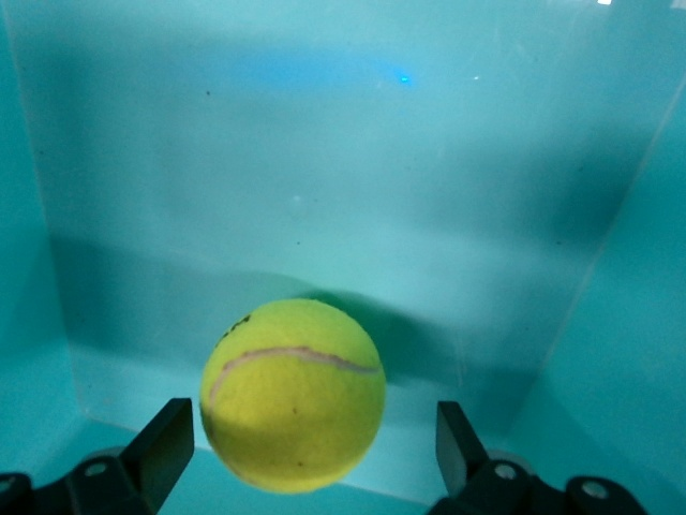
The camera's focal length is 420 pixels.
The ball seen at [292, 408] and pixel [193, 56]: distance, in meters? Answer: 0.119 m
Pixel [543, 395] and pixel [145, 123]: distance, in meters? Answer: 0.188 m
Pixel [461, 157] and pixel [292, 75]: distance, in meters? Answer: 0.062 m
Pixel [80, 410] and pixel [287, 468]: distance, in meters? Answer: 0.154 m
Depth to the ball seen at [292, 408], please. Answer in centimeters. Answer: 13.0 cm
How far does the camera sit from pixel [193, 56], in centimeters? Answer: 13.6 cm
